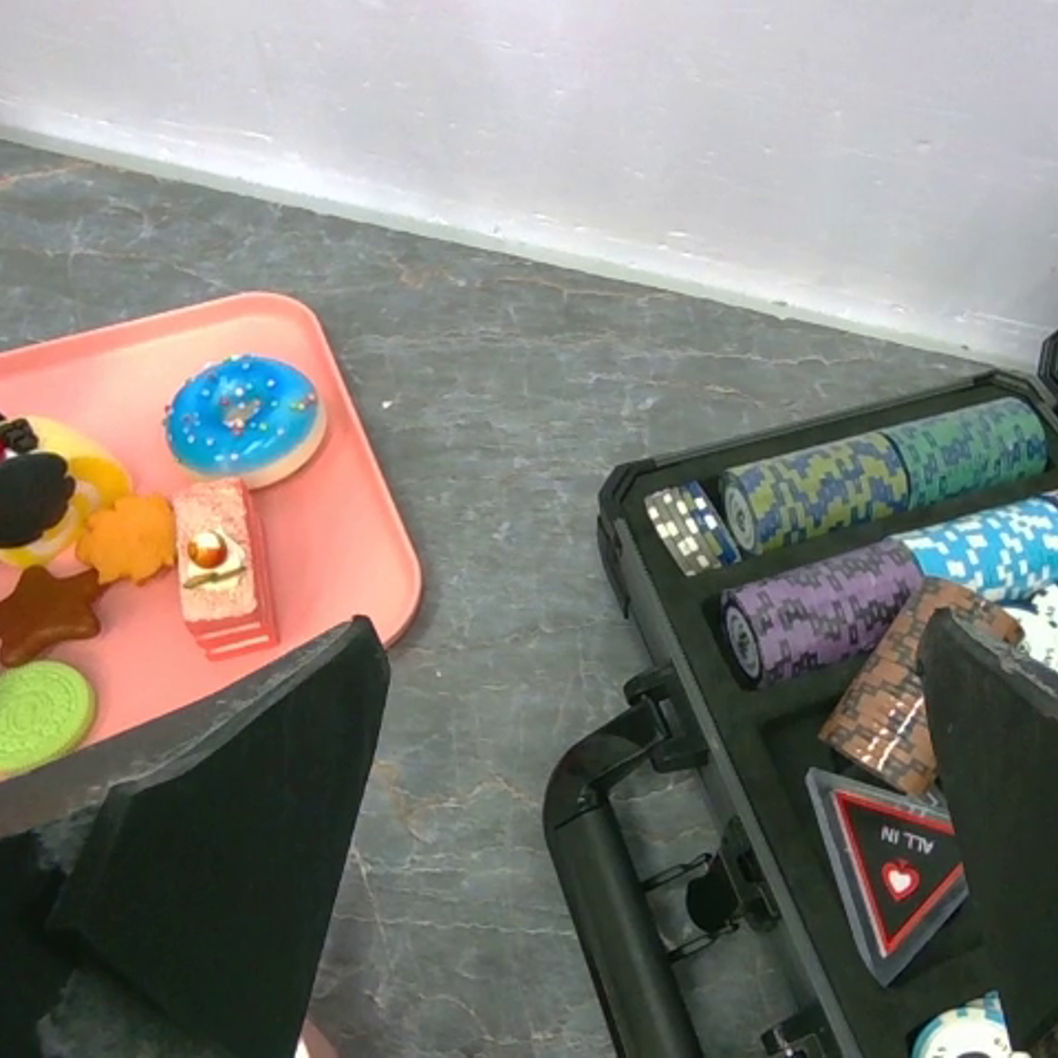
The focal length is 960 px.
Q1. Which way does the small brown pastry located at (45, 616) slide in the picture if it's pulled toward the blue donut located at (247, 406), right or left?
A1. right

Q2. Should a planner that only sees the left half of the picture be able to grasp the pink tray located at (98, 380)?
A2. yes

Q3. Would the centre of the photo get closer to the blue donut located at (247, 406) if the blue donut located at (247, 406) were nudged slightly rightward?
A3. yes

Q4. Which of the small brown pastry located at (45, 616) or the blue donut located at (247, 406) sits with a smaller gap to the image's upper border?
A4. the blue donut

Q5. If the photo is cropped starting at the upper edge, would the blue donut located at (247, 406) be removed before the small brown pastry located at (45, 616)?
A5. yes

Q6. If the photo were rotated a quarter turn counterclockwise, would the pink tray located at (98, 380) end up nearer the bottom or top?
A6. bottom

